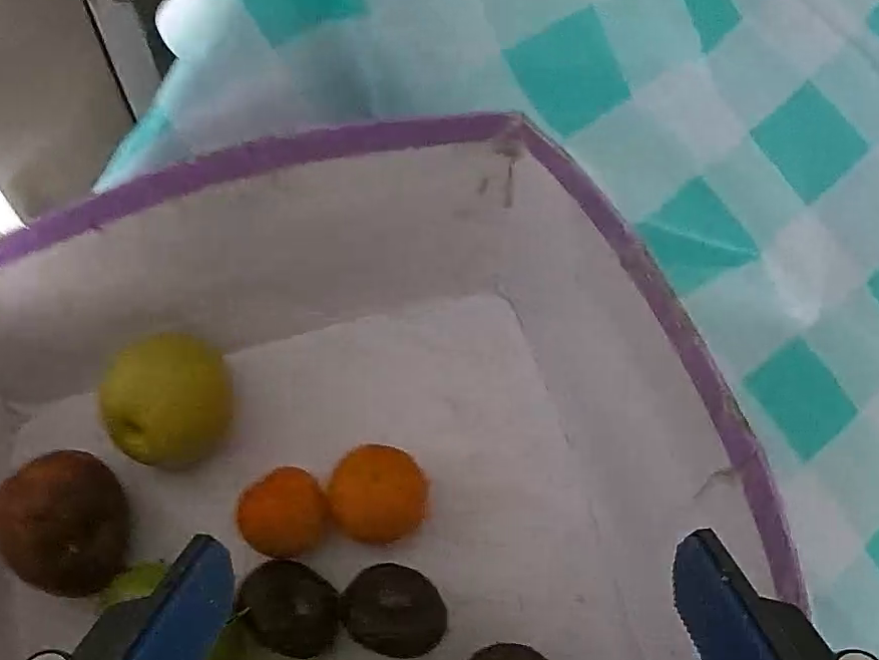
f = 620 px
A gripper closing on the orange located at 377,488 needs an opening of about 40 mm.
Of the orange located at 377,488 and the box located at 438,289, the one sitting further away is the box.
